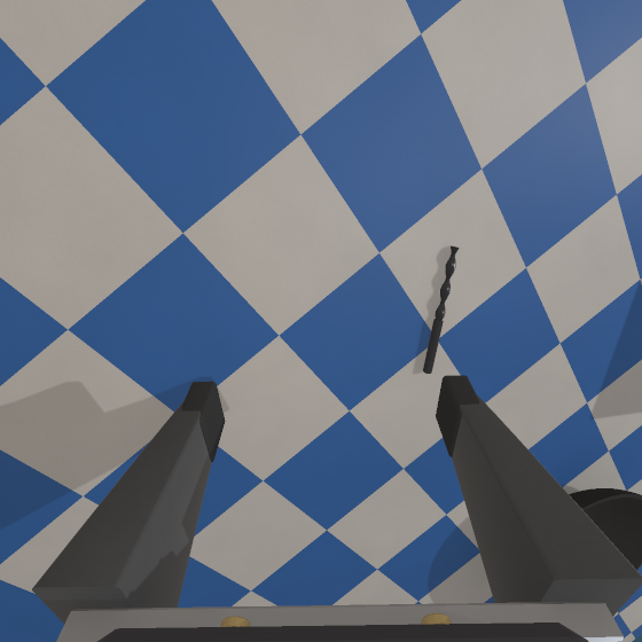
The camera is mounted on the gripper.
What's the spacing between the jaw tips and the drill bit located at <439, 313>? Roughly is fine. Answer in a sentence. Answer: Right now, the drill bit located at <439, 313> is 80 millimetres from the gripper tips.
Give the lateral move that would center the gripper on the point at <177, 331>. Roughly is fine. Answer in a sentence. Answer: I need to move sideways to line up with the point at <177, 331>, and the move is 62 millimetres left.
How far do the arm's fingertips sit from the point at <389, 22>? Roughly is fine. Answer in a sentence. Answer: The point at <389, 22> sits 136 millimetres from the gripper's fingertips.
